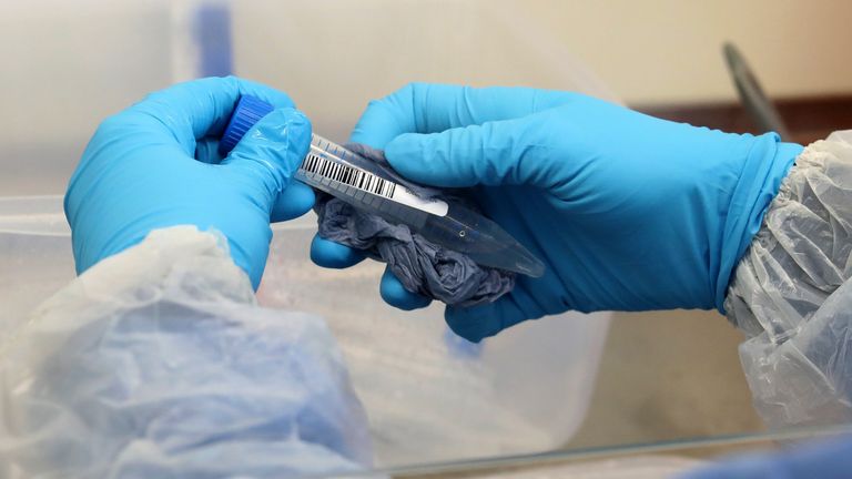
From the lens, the glove cuff at [752, 202] is about 42.7 centimetres away.
The distance between the lens and the barcode label at [369, 183] is 41.3 centimetres.
From where the picture was taken, the blue nitrile glove at [581, 194] is about 42.7 centimetres away.
From where the picture was taken, the blue tube cap at [243, 121] is about 40.7 centimetres away.
